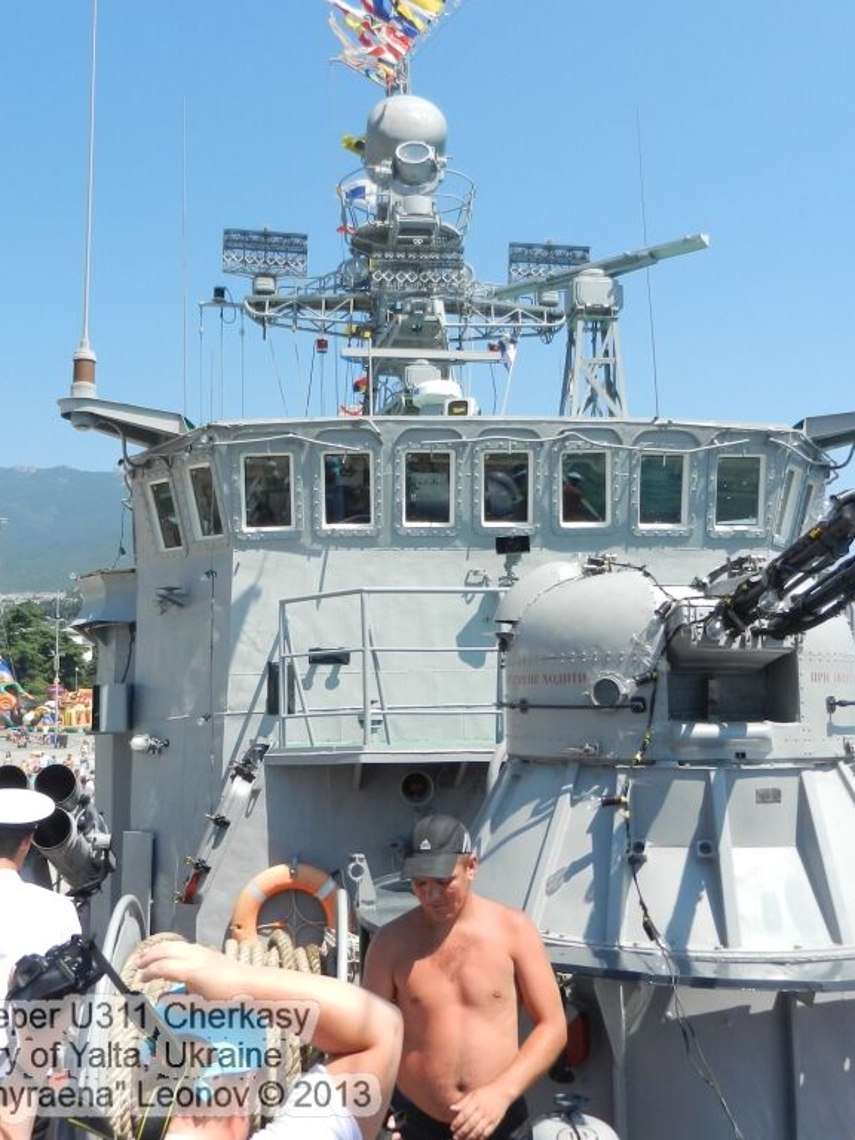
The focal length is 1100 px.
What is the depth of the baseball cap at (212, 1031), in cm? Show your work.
Edges: (158, 1017), (267, 1018)
True size: about 17.2 cm
Size in the image = sqrt((267 - 158)^2 + (1018 - 1017)^2) = 109 px
Distance from the camera = focal length * true size / size in the image = 1100 * 17.2 / 109 = 173.6 cm
